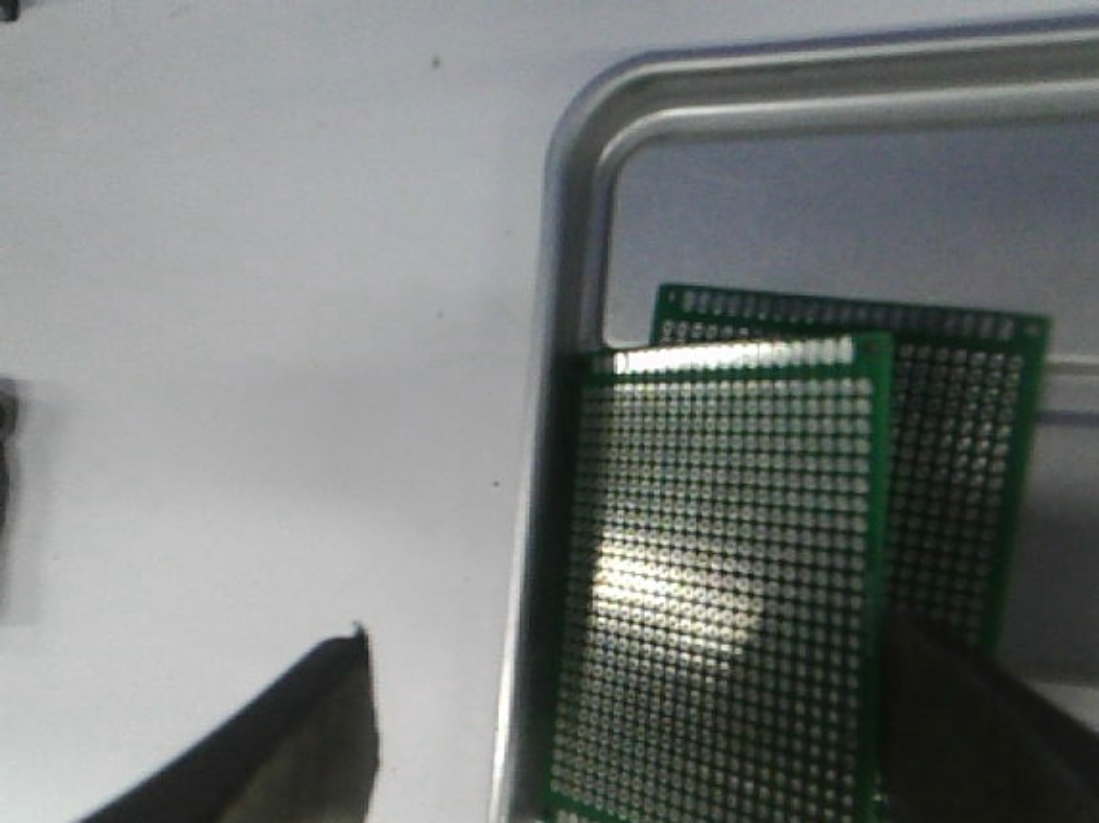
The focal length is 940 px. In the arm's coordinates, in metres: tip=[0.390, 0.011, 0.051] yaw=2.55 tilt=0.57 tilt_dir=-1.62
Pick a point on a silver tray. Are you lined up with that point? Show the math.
Silver tray: pixel (1028, 167)
Spot straight below the gripper: (713, 659)
Gap right in the picture ≈ 0.054 m
Gap up in the picture ≈ 0.075 m
Picture right, in the arm's axes = (cos(yaw), sin(yaw)) = (cos(2.55), sin(2.55)) = (-0.830, 0.558)
Picture up, in the arm's axes = (-sin(yaw), cos(yaw)) = (-0.558, -0.830)
Move = gap right · picture right + gap up · picture up = 0.054 · (-0.830, 0.558) + 0.075 · (-0.558, -0.830) = (-0.087, -0.032) m
Target = tip + move = (0.390, 0.011) + (-0.087, -0.032) = (0.303, -0.021) m
Length of the move = √((-0.087)² + (-0.032)²) = 0.093 m
Lined up (within 0.02 m)? 0.093 ≥ 0.02, so no
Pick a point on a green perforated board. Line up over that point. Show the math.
Green perforated board: pixel (781, 480)
Spot straight below the gripper: (713, 659)
Gap right in the picture ≈ 0.016 m
Gap up in the picture ≈ 0.028 m
Picture right, in the arm's axes = (cos(yaw), sin(yaw)) = (cos(2.55), sin(2.55)) = (-0.830, 0.558)
Picture up, in the arm's axes = (-sin(yaw), cos(yaw)) = (-0.558, -0.830)
Move = gap right · picture right + gap up · picture up = 0.016 · (-0.830, 0.558) + 0.028 · (-0.558, -0.830) = (-0.029, -0.014) m
Target = tip + move = (0.390, 0.011) + (-0.029, -0.014) = (0.361, -0.003) m
Length of the move = √((-0.029)² + (-0.014)²) = 0.032 m
Lined up before moving (within 0.02 m)? 0.032 ≥ 0.02, so no
